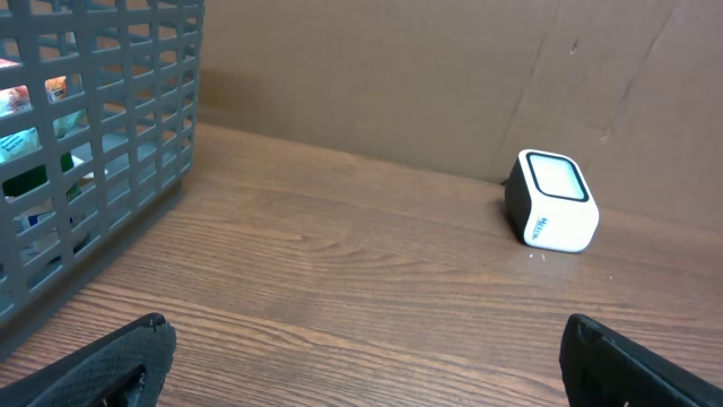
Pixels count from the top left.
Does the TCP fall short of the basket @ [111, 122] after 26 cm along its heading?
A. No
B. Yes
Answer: A
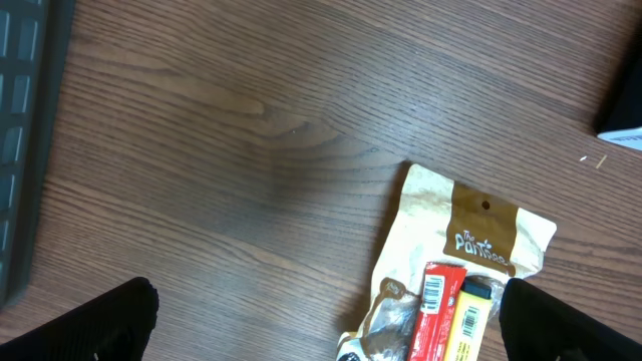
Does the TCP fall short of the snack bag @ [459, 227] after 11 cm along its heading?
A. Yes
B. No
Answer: A
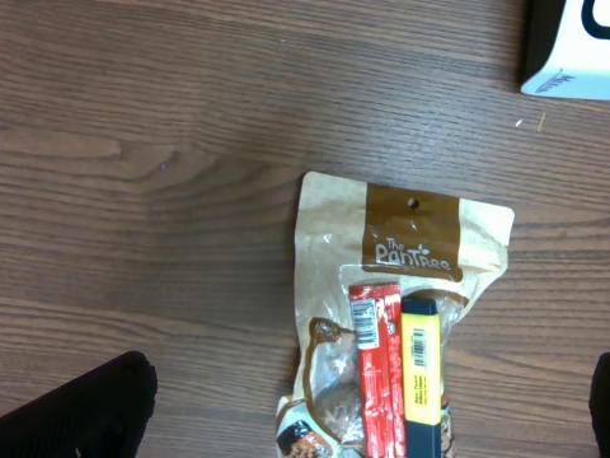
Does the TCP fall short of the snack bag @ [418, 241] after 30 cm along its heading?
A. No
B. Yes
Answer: A
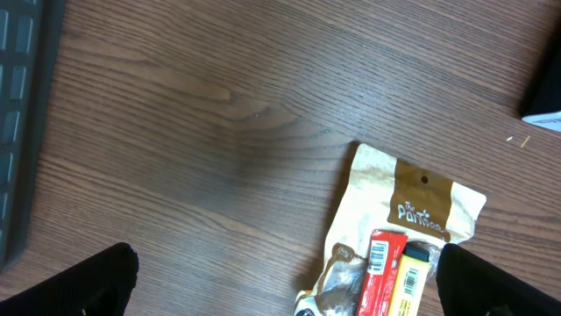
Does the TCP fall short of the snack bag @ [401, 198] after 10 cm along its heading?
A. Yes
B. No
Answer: A
